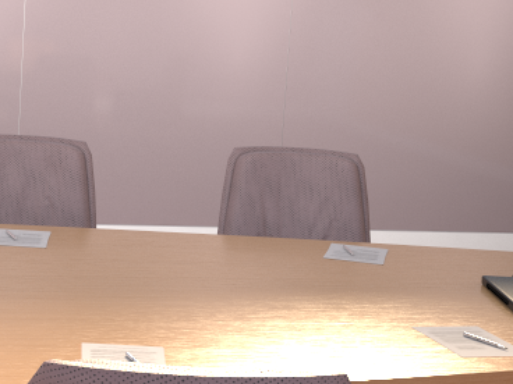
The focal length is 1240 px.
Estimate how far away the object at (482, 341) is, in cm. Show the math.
Opposite edges: (463, 333), (507, 347)
Real size ≈ 10.3 cm
Apparent size = √((507 − 463)² + (347 − 333)²) = 46 px
Depth = focal length × real size / apparent size = 1240 × 10.3 / 46 = 277.7 cm
